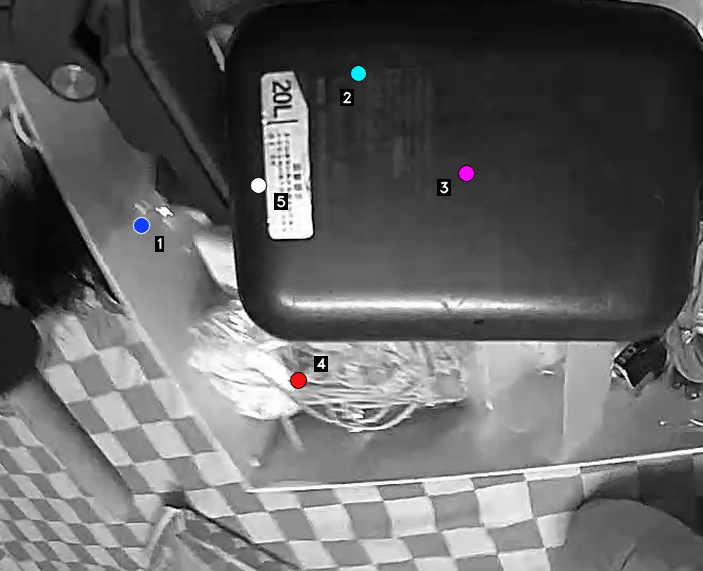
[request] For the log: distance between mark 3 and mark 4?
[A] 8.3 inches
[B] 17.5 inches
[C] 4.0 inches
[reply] [A]
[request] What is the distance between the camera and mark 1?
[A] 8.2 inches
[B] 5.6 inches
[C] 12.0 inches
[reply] [C]
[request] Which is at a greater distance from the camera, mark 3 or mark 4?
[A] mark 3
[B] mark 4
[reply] [B]
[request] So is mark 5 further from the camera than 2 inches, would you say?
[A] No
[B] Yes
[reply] [B]
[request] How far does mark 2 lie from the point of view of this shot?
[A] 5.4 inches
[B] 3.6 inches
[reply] [B]
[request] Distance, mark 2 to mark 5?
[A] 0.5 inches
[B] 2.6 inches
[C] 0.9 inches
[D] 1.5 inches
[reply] [C]
